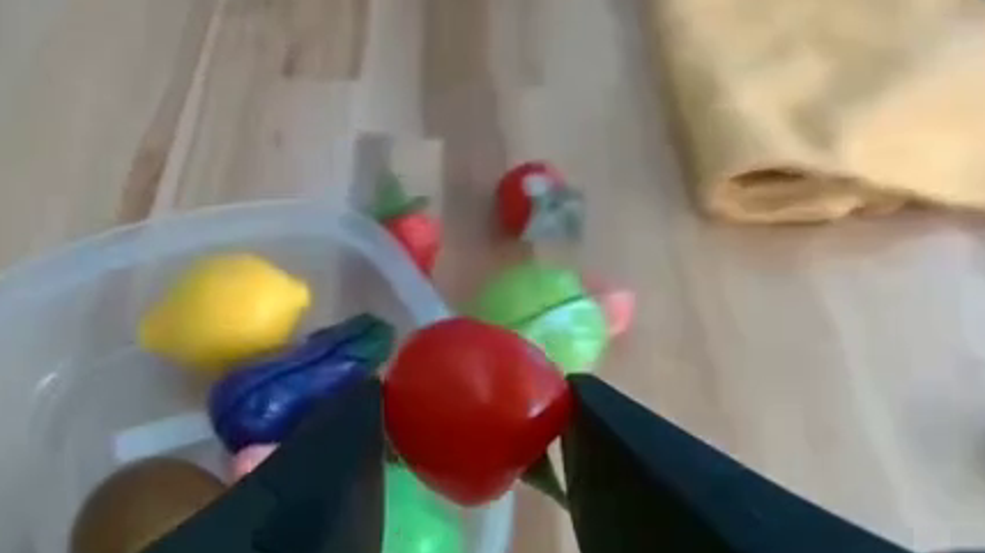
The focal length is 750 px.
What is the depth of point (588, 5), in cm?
45.5
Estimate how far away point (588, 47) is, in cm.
43.1
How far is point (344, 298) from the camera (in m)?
0.312
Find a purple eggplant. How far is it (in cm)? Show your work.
Pixel: (263, 397)
Edge pixels: (214, 425), (391, 342)
Size in pixels = √((391 − 214)² + (425 − 342)²) = 195 px
Actual size ≈ 6.6 cm
Distance = focal length × actual size / size in pixels = 750 × 6.6 / 195 = 25.4 cm
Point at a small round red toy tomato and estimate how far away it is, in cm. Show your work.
Pixel: (477, 395)
Edge pixels: (406, 341), (530, 465)
Size in pixels = √((530 − 406)² + (465 − 341)²) = 175 px
Actual size ≈ 2.4 cm
Distance = focal length × actual size / size in pixels = 750 × 2.4 / 175 = 10.3 cm
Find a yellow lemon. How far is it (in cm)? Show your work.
Pixel: (226, 314)
Edge pixels: (194, 365), (255, 257)
Size in pixels = √((255 − 194)² + (365 − 257)²) = 124 px
Actual size ≈ 4.4 cm
Distance = focal length × actual size / size in pixels = 750 × 4.4 / 124 = 26.6 cm
